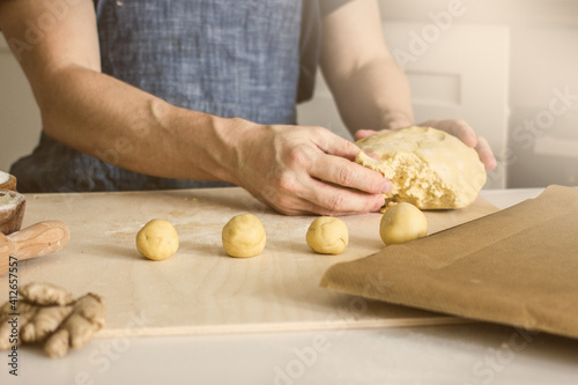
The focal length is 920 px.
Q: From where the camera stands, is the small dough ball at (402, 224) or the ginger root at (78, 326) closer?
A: The ginger root sits closer.
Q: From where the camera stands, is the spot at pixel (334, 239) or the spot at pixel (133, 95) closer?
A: The spot at pixel (334, 239) sits closer.
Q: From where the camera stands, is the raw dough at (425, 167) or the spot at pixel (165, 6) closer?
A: The raw dough at (425, 167) sits closer.
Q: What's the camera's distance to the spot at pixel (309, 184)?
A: I'd say 1036 millimetres.
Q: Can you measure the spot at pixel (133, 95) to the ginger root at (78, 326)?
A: Looks like 457 millimetres.
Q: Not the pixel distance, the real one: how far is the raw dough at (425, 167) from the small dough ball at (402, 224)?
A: About 154 millimetres apart.
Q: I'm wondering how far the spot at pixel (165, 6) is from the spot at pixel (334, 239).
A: Estimated: 542 millimetres.
